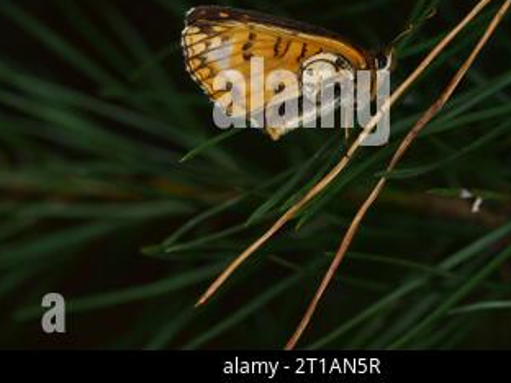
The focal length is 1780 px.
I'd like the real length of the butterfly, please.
2.2 centimeters
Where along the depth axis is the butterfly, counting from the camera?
19.0 centimeters
